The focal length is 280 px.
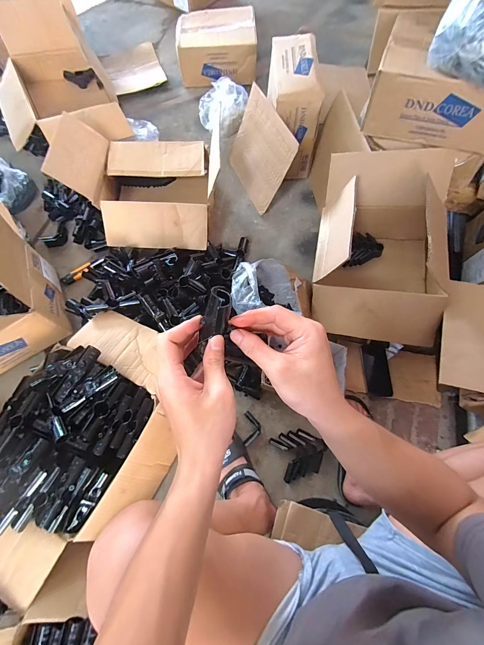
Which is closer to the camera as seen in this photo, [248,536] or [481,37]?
[248,536]

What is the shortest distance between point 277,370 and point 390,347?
0.682m

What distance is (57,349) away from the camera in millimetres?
672

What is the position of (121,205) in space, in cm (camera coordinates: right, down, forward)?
(-35.2, -34.4, 80.7)

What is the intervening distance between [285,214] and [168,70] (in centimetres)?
97.4

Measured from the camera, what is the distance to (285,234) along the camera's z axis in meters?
0.973

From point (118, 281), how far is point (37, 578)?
2.145 ft

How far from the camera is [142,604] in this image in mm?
230

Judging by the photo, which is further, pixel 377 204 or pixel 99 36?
pixel 99 36

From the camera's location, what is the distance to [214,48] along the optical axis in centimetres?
113.9

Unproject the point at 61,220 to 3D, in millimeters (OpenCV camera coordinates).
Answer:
(-622, -350, 948)

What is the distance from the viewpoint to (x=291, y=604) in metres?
0.382

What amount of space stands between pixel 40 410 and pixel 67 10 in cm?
133.5

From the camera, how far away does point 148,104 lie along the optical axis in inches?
49.73

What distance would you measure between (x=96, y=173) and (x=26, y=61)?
64.3cm

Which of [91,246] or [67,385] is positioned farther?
[91,246]

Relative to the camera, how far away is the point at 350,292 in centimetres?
68.5

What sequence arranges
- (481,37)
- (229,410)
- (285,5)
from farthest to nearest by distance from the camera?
(285,5)
(481,37)
(229,410)

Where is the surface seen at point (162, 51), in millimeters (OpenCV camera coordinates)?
(-382, -1309, 1331)

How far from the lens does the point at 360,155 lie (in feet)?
2.454

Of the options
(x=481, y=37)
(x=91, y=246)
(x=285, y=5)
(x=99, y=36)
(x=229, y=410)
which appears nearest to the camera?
(x=229, y=410)

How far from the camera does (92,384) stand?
597 mm

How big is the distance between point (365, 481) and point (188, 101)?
5.157ft
